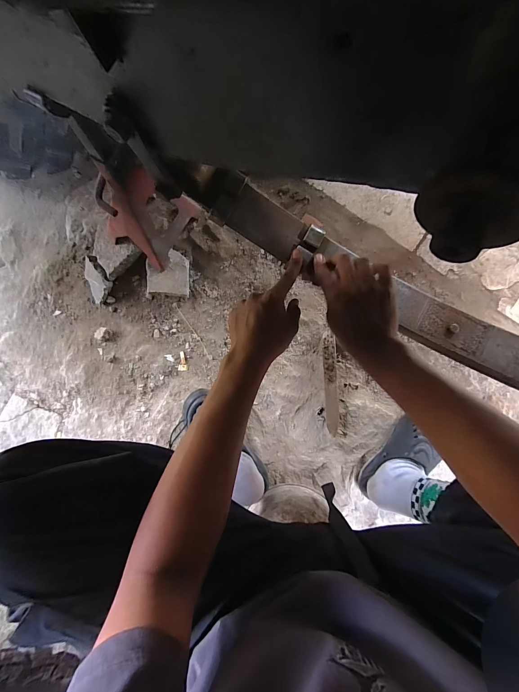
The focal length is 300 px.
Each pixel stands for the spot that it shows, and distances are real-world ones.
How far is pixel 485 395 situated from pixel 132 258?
85.7 centimetres

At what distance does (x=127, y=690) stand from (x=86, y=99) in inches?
19.64

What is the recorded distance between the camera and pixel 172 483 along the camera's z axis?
12.12 inches

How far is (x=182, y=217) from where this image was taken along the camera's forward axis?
68.7 cm

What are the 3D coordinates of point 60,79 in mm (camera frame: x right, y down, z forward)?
(-201, -268, 300)

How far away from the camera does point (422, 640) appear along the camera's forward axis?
0.871ft

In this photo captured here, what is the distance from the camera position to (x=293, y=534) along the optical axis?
444mm

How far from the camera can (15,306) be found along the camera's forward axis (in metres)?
0.755

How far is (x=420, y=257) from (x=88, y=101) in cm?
68.3

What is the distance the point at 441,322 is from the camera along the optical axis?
1.480 ft

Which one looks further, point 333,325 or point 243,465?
point 243,465

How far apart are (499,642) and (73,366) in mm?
848

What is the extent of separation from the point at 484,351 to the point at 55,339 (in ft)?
2.954

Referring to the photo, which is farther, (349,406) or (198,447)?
(349,406)

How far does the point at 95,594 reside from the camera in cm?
29.7

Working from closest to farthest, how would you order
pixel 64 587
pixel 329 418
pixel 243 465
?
pixel 64 587, pixel 243 465, pixel 329 418

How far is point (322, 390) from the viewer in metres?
0.685

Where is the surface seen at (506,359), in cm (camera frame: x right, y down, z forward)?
(35.8, 2.0, 43.2)

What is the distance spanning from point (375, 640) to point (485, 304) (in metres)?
0.700

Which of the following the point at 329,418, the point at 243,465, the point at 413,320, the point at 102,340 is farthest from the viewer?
the point at 102,340

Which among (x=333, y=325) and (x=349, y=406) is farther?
(x=349, y=406)

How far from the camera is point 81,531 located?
1.021ft

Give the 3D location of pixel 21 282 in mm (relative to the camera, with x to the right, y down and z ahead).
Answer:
(-613, -164, 767)
